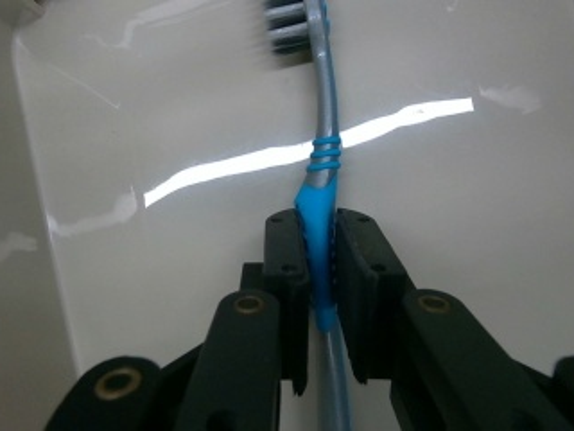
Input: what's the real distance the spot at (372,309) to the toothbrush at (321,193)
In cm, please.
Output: approx. 3.4 cm
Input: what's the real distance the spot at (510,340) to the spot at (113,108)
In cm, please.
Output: approx. 14.2 cm
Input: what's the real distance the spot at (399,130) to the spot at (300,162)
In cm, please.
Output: approx. 3.1 cm
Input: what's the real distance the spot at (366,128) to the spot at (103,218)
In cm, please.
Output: approx. 8.9 cm
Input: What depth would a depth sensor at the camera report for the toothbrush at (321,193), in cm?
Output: approx. 9.6 cm
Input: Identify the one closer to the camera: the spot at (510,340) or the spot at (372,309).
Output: the spot at (372,309)
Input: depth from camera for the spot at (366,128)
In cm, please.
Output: approx. 11.7 cm
